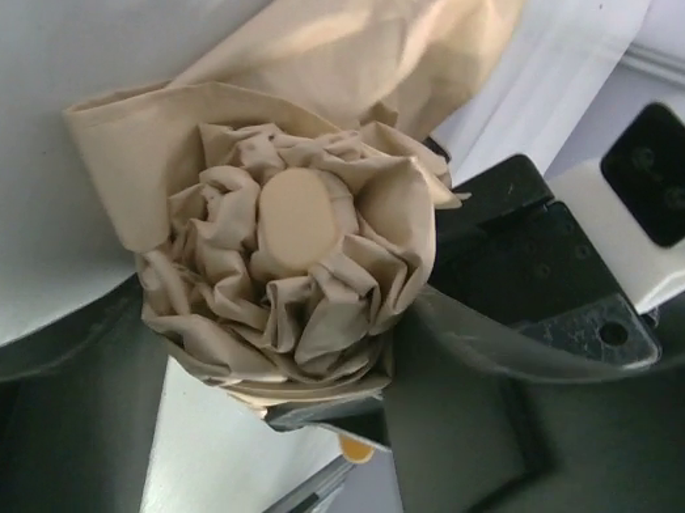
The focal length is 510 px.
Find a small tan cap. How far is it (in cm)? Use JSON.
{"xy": [301, 223], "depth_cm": 9.9}
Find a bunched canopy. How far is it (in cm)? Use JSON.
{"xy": [245, 317], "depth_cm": 9.8}
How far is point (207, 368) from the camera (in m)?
0.100
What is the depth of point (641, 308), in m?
0.170
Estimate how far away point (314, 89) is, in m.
0.128
